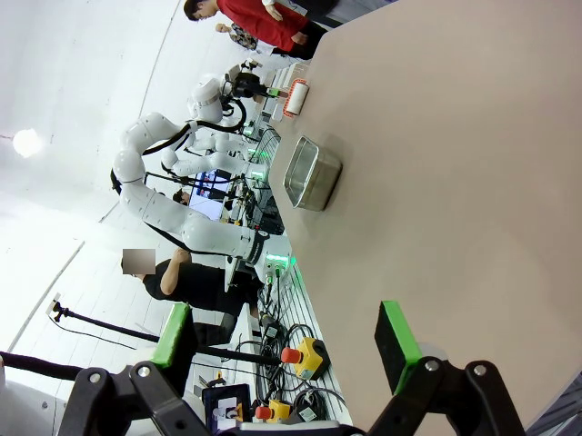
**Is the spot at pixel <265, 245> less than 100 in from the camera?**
yep

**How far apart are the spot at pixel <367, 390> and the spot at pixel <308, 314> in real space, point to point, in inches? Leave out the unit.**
22.7

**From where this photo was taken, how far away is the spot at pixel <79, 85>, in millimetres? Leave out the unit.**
3767

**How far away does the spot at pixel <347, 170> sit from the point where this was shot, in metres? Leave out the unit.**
0.578

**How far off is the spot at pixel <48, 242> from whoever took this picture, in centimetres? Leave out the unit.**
346.5

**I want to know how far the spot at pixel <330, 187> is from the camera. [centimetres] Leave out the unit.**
61.2

